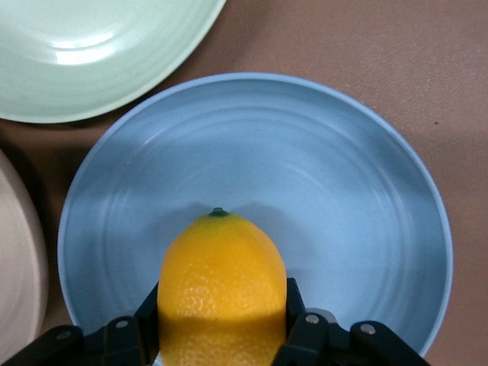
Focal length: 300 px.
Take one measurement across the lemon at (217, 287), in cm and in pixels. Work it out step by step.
Real size ≈ 5.2 cm
Edge pixels: (158, 287), (286, 287)
Size in the image = 286 - 158 = 128 px
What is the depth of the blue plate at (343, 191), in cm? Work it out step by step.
Real size ≈ 18.6 cm
Edge pixels: (67, 196), (448, 222)
Size in the image = √((448 - 67)² + (222 - 196)²) = 382 px
Distance from the camera = focal length · real size / size in the image = 300 · 18.6 / 382 = 14.6 cm
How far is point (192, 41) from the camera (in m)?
0.12
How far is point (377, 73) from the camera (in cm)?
15.0
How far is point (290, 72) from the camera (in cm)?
15.3
